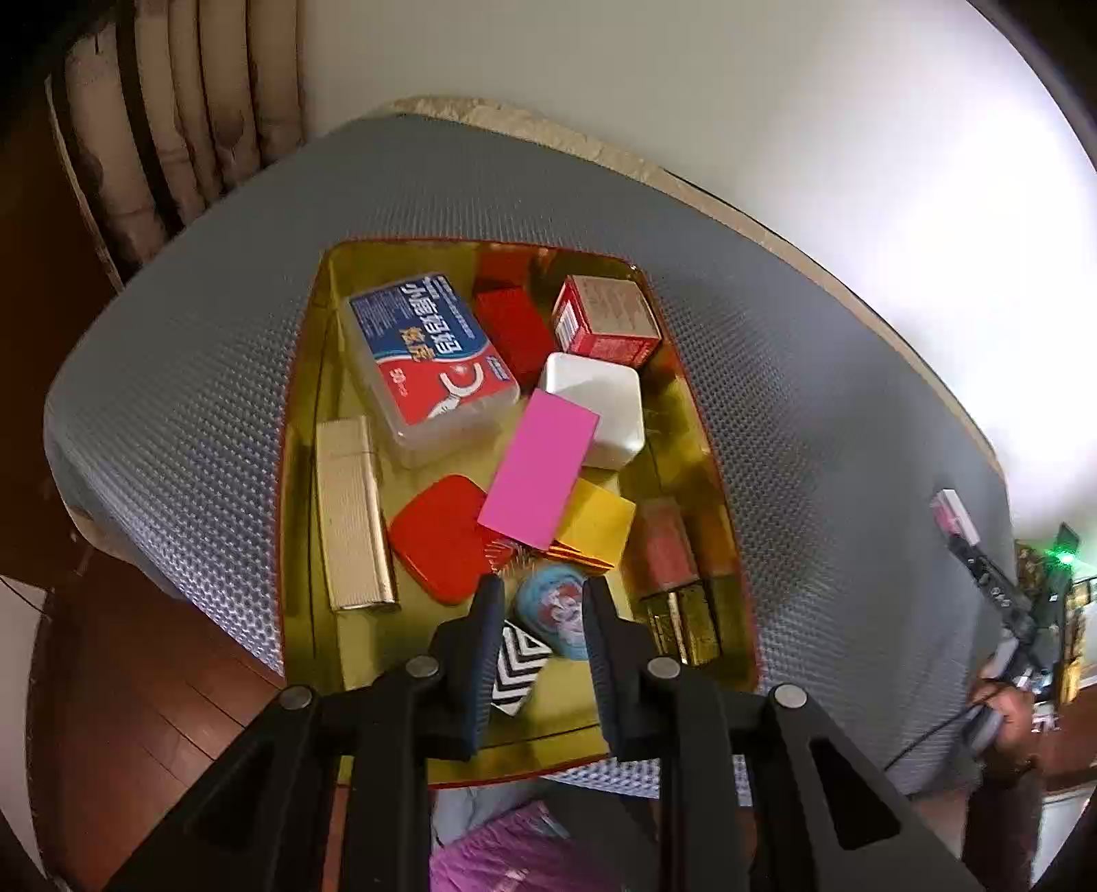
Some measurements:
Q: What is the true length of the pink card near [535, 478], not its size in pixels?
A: 6.0 cm.
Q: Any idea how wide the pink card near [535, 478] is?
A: 3.0 cm.
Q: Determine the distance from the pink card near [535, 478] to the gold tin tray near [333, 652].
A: 11.2 cm.
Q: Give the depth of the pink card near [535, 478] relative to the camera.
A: 16.5 cm.
